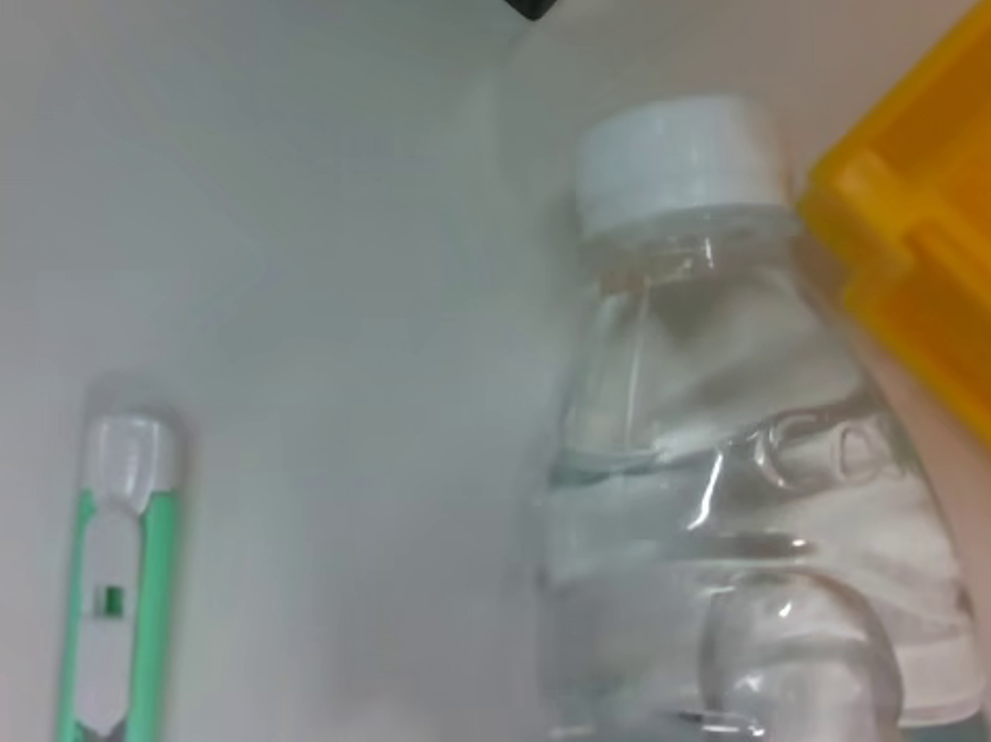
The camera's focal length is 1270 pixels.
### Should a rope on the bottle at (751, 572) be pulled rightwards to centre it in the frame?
no

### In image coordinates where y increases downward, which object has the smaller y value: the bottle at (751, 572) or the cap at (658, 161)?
the cap

